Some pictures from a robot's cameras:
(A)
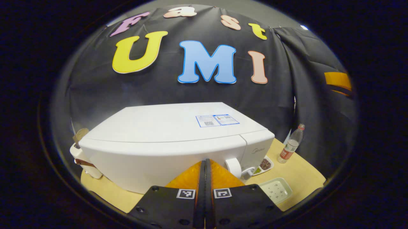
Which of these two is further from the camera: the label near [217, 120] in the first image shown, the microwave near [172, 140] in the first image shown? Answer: The label.
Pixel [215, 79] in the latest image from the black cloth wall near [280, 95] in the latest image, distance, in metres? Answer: 0.601m.
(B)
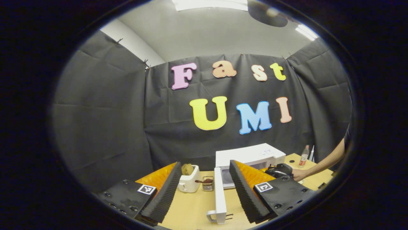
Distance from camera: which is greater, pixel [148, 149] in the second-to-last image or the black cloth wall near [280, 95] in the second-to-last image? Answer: The black cloth wall near [280, 95] in the second-to-last image.
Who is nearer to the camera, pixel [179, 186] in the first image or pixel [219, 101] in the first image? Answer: Pixel [179, 186] in the first image.
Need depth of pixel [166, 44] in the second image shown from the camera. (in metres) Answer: 1.775m.
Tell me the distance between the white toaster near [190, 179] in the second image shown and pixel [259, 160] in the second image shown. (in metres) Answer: 0.425m.
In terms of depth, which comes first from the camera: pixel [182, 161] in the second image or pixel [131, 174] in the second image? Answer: Pixel [131, 174] in the second image.
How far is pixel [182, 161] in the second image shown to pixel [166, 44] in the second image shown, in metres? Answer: 2.741m.
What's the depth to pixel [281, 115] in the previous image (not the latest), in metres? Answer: 0.721m.
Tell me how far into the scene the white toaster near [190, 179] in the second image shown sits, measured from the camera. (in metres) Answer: 0.495m.
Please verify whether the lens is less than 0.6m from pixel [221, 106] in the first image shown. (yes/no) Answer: Yes.
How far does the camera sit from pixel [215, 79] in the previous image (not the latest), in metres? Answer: 0.537m.
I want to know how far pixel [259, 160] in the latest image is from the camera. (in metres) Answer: 0.465m.
